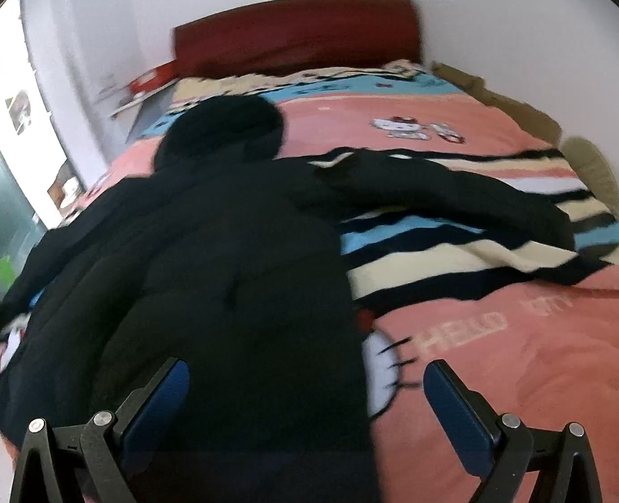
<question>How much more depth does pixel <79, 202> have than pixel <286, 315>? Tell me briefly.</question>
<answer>Looks like 43.4 centimeters.</answer>
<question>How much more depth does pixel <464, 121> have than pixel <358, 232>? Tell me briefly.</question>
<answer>Looks like 32.4 centimeters.</answer>
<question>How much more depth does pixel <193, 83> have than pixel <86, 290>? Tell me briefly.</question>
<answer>Looks like 105.8 centimeters.</answer>
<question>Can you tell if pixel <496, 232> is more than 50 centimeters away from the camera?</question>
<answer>nope</answer>
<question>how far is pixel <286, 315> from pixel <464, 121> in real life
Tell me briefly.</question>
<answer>The distance is about 84.4 centimeters.</answer>
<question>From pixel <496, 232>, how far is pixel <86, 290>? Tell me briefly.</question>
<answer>It comes to 54.4 centimeters.</answer>
